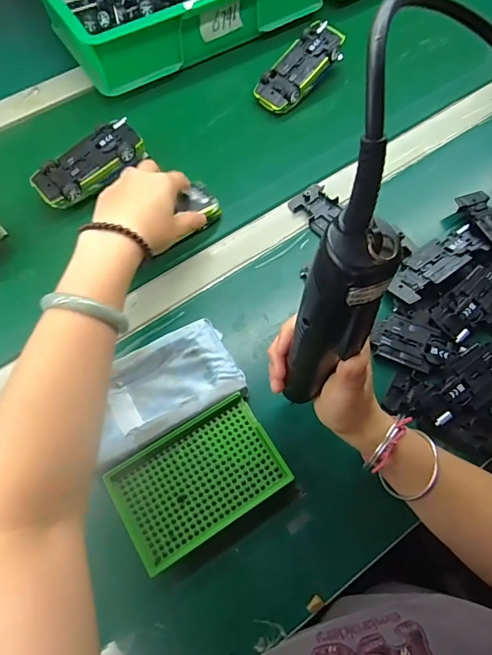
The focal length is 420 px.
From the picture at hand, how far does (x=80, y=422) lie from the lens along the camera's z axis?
0.922 ft

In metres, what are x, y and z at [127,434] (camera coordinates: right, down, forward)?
(-0.102, 0.093, 0.366)

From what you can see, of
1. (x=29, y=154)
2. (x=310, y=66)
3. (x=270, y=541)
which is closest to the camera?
(x=270, y=541)

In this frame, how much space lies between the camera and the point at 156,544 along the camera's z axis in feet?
1.134

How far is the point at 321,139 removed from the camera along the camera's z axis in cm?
54.8

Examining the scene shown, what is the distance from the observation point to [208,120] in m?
0.570

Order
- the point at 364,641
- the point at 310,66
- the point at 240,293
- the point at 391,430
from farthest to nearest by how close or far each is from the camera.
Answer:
the point at 310,66, the point at 240,293, the point at 391,430, the point at 364,641

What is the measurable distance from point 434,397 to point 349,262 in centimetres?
25.6

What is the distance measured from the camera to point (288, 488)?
378mm

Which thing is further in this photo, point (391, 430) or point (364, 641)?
point (391, 430)

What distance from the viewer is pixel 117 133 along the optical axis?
1.628ft

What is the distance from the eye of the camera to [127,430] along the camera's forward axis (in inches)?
14.70

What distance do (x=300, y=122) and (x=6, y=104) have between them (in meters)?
0.382

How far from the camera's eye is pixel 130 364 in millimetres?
390

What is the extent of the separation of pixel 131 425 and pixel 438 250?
36.1 centimetres

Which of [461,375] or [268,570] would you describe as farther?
[461,375]

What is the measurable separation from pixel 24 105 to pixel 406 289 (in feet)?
1.752

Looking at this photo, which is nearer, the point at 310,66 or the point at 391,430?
the point at 391,430

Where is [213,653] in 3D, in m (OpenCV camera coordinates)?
(-0.025, 0.256, 0.327)

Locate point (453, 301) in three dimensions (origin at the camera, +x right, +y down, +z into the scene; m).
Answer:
(0.213, -0.027, 0.432)

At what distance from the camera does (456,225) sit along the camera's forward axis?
481 millimetres

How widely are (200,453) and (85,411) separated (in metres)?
0.126

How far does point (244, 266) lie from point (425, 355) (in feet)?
0.672
